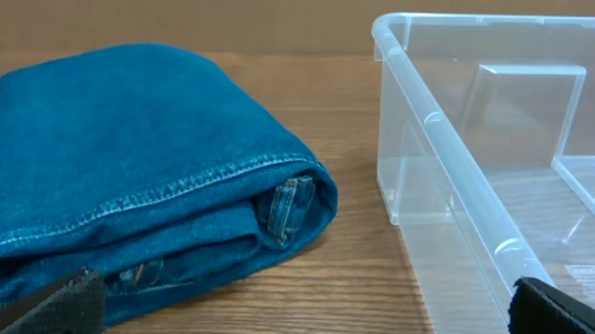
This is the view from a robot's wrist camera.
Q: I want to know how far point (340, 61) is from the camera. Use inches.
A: 22.5 inches
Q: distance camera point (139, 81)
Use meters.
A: 0.377 meters
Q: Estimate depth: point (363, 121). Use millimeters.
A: 447 millimeters
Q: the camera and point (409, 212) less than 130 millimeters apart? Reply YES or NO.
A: NO
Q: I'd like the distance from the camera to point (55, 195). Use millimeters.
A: 265 millimeters
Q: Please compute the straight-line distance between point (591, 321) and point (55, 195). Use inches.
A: 11.0 inches
